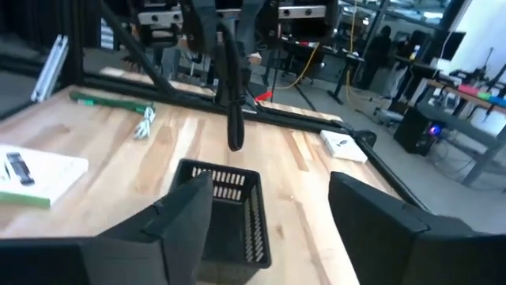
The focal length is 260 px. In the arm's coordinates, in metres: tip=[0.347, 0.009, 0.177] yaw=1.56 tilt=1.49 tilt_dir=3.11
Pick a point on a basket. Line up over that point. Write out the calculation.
Basket: at (225, 207)
Going straight down, the gripper lands: below the image
Gap right in the image ≈ -0.011 m
Gap up in the image ≈ 0.194 m
Image right, in the arm's axes = (cos(yaw), sin(yaw)) = (cos(1.56), sin(1.56)) = (0.011, 1.000)
Image up, in the arm's axes = (-sin(yaw), cos(yaw)) = (-1.000, 0.011)
Move = gap right · image right + gap up · image up = -0.011 · (0.011, 1.000) + 0.194 · (-1.000, 0.011) = (-0.194, -0.009) m
Target = tip + move = (0.347, 0.009) + (-0.194, -0.009) = (0.153, 0.000) m
Length of the move = √((-0.194)² + (-0.009)²) = 0.194 m
Lined up before the move (within 0.02 m)? 0.194 ≥ 0.02, so no
